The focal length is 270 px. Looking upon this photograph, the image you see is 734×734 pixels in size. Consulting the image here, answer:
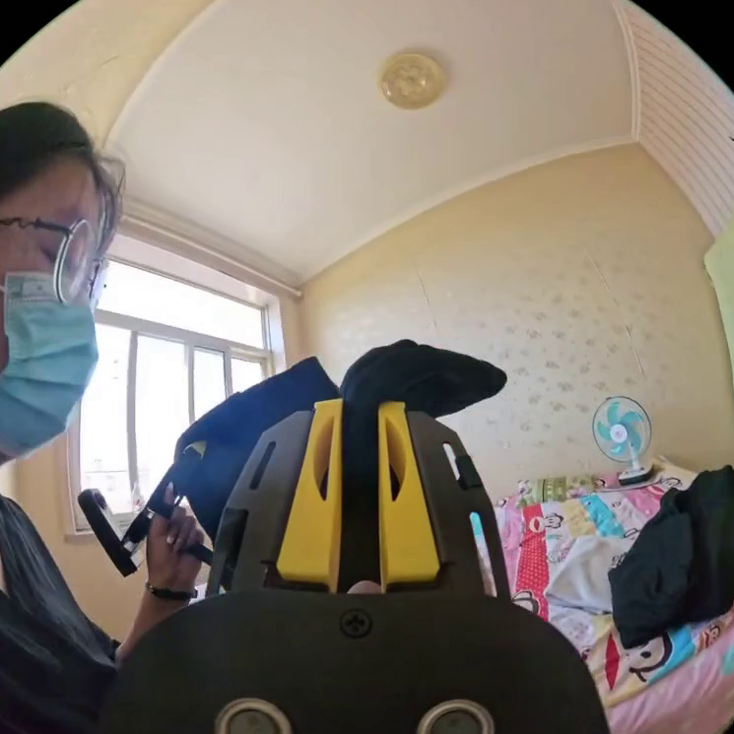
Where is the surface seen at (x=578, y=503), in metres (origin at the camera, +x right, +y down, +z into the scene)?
(1.203, 0.706, 1.148)

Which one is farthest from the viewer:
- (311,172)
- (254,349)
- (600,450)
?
(254,349)

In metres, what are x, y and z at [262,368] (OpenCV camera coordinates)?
(-1.067, 0.002, 2.705)

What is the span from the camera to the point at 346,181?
84.36 inches

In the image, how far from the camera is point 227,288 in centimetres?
250.5

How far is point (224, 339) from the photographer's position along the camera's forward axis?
93.52 inches

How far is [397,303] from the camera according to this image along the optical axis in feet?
8.099

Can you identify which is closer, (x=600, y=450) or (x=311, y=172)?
(x=600, y=450)

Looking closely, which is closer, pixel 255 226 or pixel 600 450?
pixel 600 450

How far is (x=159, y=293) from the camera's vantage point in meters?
1.952

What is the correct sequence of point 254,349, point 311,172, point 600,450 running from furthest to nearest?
point 254,349 → point 311,172 → point 600,450

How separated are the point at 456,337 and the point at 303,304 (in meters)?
1.771

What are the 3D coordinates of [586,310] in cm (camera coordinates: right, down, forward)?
(162.3, -47.4, 167.7)

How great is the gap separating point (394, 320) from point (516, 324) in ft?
3.389

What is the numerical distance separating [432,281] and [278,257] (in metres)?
1.602

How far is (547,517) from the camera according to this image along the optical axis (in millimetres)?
1143

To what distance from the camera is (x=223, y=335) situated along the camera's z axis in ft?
7.904

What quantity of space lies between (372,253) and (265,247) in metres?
1.085

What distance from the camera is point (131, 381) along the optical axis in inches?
60.32

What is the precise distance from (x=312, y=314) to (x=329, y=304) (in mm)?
237

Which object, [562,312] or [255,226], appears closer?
[562,312]

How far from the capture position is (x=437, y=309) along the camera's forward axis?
7.445 ft

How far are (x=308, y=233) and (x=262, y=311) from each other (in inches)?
38.94
